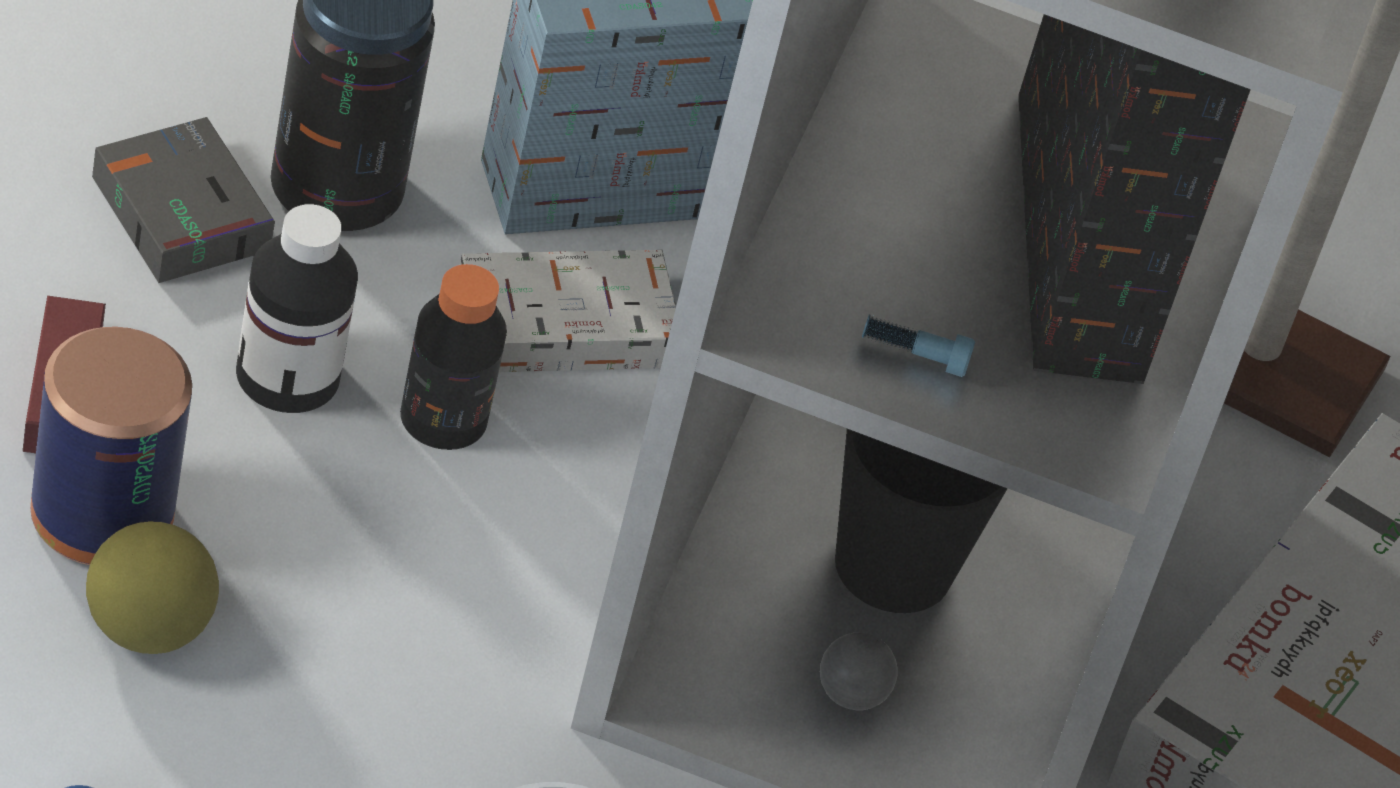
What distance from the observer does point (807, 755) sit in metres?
2.451

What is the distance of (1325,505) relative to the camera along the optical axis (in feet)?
8.430

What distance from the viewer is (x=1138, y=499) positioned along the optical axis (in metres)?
2.220

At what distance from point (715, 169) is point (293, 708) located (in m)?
0.438

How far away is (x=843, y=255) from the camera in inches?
90.17

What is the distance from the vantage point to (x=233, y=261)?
2.627 meters

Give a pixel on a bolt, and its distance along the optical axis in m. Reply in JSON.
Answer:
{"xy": [924, 344], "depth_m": 2.242}

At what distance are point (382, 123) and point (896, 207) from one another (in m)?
0.385

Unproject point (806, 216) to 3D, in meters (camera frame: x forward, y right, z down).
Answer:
(2.303, 0.051, -0.085)

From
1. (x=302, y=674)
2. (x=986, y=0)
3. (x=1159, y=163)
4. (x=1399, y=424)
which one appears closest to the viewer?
(x=1159, y=163)

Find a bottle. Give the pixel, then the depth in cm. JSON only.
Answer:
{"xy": [297, 314], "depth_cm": 250.6}

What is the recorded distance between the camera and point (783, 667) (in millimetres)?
2486

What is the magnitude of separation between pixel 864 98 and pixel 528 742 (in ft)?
1.220

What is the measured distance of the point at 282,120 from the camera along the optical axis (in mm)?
2623

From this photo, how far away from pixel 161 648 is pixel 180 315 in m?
0.249

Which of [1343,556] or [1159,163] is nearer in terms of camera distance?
[1159,163]

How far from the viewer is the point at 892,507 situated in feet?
8.035

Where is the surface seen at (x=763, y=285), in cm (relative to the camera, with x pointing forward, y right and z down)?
(226.8, 3.0, -5.1)

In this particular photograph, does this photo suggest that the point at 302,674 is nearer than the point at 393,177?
Yes
